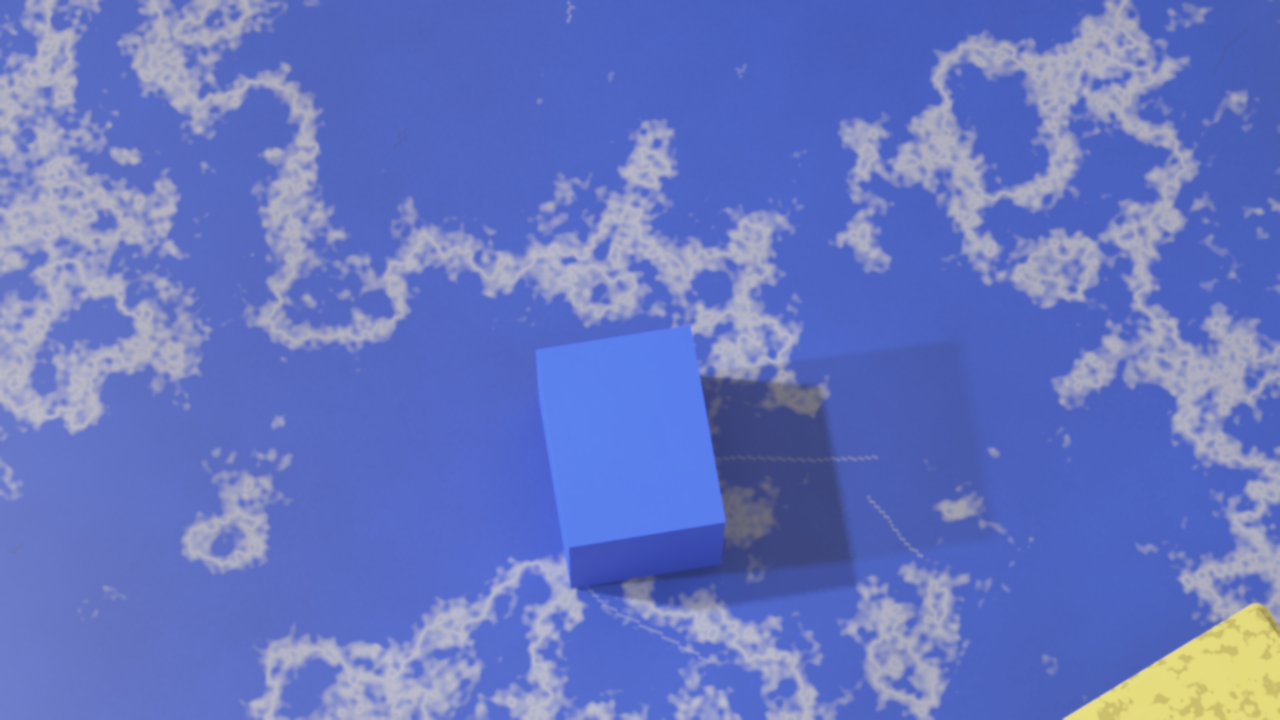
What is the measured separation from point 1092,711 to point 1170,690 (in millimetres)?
18

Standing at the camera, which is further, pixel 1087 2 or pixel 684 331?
pixel 1087 2

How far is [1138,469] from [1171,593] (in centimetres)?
3.0

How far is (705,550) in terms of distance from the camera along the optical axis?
3.282ft

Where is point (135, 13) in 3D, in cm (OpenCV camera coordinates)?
(-12.0, -8.3, 105.1)

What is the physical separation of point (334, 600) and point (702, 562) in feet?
0.279

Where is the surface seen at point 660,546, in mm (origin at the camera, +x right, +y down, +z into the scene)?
(5, 42, 988)

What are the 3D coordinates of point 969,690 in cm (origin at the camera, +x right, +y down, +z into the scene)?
(7.5, 7.6, 101.0)

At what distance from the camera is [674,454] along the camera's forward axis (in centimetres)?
97.9

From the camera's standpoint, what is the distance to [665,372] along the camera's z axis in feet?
3.229

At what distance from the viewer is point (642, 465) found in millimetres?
979

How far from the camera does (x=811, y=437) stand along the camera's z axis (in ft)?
3.365

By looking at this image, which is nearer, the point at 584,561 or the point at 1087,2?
the point at 584,561

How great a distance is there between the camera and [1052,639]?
39.91 inches

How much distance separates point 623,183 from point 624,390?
0.076 meters

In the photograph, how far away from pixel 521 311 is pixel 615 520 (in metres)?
0.077

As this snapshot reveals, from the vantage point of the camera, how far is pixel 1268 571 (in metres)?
1.018

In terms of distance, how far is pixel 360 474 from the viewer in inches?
40.26

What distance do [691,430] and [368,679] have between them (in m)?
0.098

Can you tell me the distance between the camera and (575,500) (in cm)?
97.7
